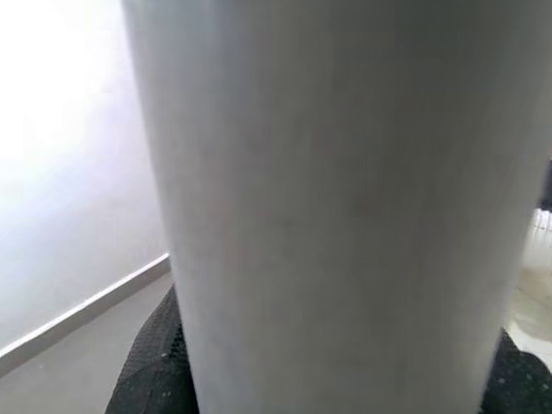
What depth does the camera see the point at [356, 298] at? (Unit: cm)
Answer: ~6.2cm.
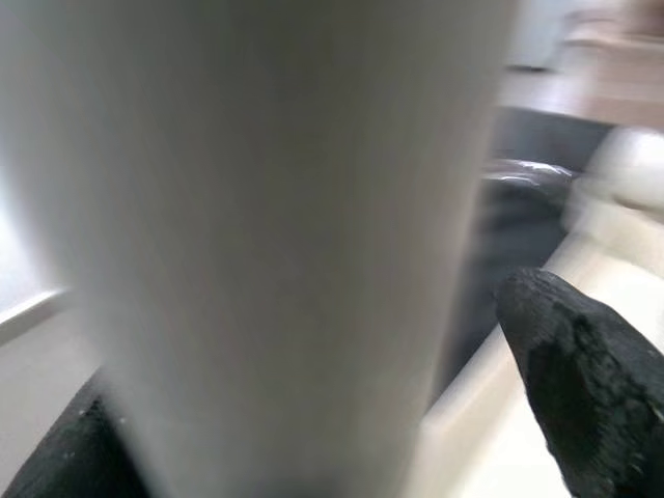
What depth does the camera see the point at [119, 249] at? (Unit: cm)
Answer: ~6.6cm.
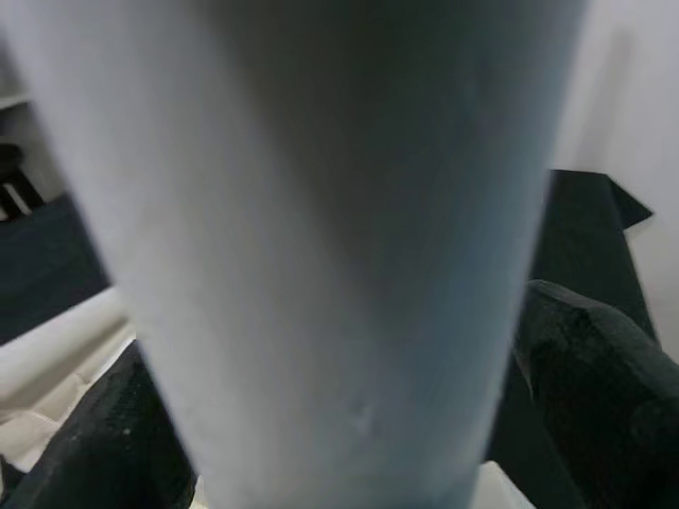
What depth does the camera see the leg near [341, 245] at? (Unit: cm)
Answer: ~5.5cm.
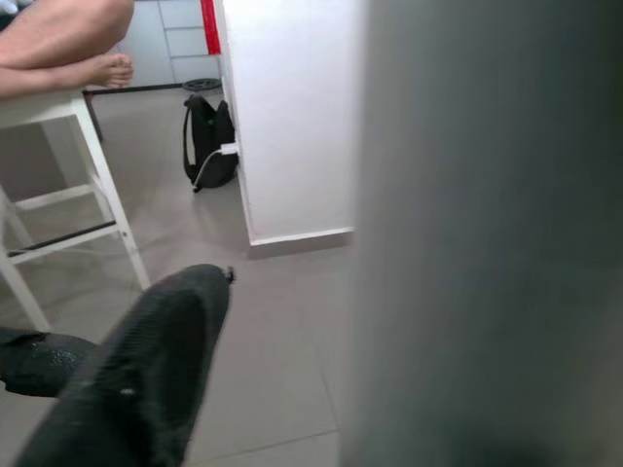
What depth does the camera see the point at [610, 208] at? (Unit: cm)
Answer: ~9.1cm.
